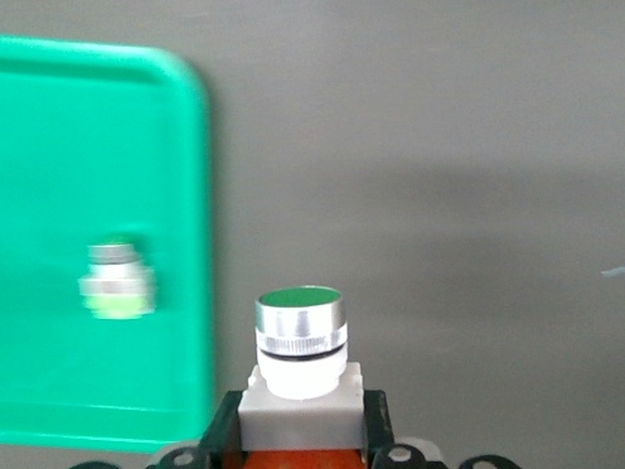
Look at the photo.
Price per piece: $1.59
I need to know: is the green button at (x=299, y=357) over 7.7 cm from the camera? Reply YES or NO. YES
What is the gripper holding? A silver and white part with a green top
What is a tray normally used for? It is used for holding or carrying items.
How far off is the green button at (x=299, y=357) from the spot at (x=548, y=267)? That's roughly 31.0 cm.
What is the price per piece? The price is $1.59 per piece.
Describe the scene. A green tray lies on a plain grey surface, with a small silver and white part with a green top inside it. A similar green-topped part is at the gripper at the bottom of the view. The part in the tray looks blurry.
